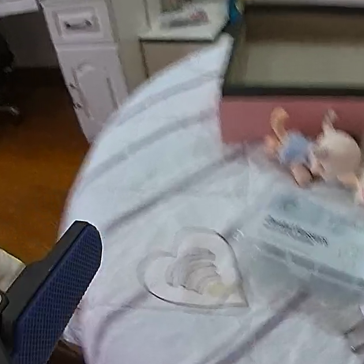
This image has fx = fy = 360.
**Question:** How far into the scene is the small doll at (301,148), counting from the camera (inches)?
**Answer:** It's 10.6 in away.

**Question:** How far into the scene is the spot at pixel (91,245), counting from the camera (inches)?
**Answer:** It's 4.4 in away.

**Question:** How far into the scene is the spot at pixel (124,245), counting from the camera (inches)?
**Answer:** It's 9.9 in away.

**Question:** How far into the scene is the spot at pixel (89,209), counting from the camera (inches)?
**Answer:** It's 11.2 in away.

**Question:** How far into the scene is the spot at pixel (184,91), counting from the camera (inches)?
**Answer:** It's 15.4 in away.

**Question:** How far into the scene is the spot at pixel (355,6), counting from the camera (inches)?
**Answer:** It's 15.8 in away.

